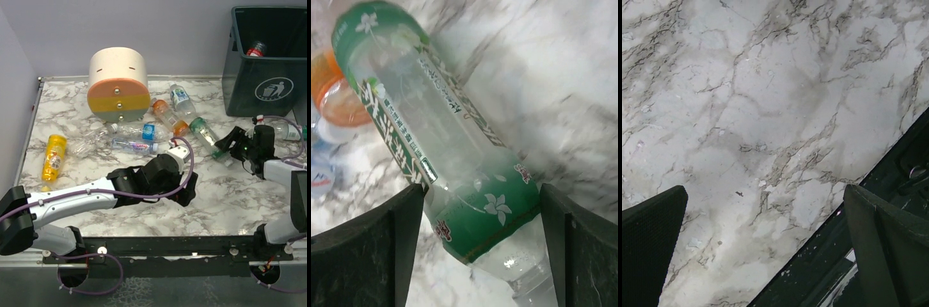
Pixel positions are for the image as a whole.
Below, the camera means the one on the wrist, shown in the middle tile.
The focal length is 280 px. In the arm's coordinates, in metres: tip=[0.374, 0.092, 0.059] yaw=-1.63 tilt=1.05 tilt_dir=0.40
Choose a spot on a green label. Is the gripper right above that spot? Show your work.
Green label: at (485, 206)
Where the gripper would land: (480, 189)
Offset right in the image ≈ 0.012 m
Offset up in the image ≈ -0.006 m
Image right, in the arm's axes = (cos(yaw), sin(yaw)) = (cos(-1.63), sin(-1.63)) = (-0.059, -0.998)
Image up, in the arm's axes = (-sin(yaw), cos(yaw)) = (0.998, -0.059)
Move = offset right × image right + offset up × image up = 0.012 × (-0.059, -0.998) + (-0.006) × (0.998, -0.059) = (-0.007, -0.012) m
Target = tip + move = (0.374, 0.092) + (-0.007, -0.012) = (0.367, 0.080) m
Length of the move = √((-0.007)² + (-0.012)²) = 0.014 m
Lined up (within 0.02 m)? 0.014 < 0.02, so yes
